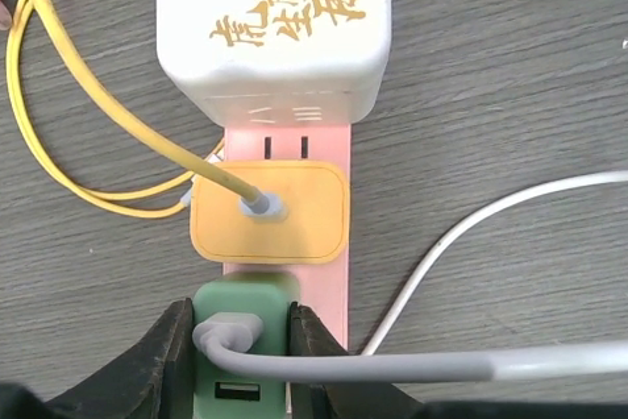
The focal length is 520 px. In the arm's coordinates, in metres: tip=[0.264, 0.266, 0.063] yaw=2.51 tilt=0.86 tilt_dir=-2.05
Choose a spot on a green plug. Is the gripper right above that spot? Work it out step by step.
Green plug: pixel (235, 403)
Going straight down, the gripper lands at: (246, 321)
Error right in the image ≈ 0.000 m
Error up in the image ≈ -0.021 m
Image right, in the arm's axes = (cos(yaw), sin(yaw)) = (cos(2.51), sin(2.51)) = (-0.807, 0.590)
Image up, in the arm's axes = (-sin(yaw), cos(yaw)) = (-0.590, -0.807)
Move = error right × image right + error up × image up = 0.000 × (-0.807, 0.590) + (-0.021) × (-0.590, -0.807) = (0.012, 0.017) m
Goal = tip + move = (0.264, 0.266) + (0.012, 0.017) = (0.276, 0.283) m
Length of the move = √(0.012² + 0.017²) = 0.021 m
Lined up (within 0.02 m)? 0.021 ≥ 0.02, so no
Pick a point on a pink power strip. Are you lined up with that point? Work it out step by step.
Pink power strip: pixel (311, 141)
Going straight down, the gripper lands at: (246, 321)
Error right in the image ≈ 0.017 m
Error up in the image ≈ 0.057 m
Image right, in the arm's axes = (cos(yaw), sin(yaw)) = (cos(2.51), sin(2.51)) = (-0.807, 0.590)
Image up, in the arm's axes = (-sin(yaw), cos(yaw)) = (-0.590, -0.807)
Move = error right × image right + error up × image up = 0.017 × (-0.807, 0.590) + 0.057 × (-0.590, -0.807) = (-0.047, -0.036) m
Goal = tip + move = (0.264, 0.266) + (-0.047, -0.036) = (0.217, 0.230) m
Length of the move = √((-0.047)² + (-0.036)²) = 0.059 m
Lined up (within 0.02 m)? 0.059 ≥ 0.02, so no
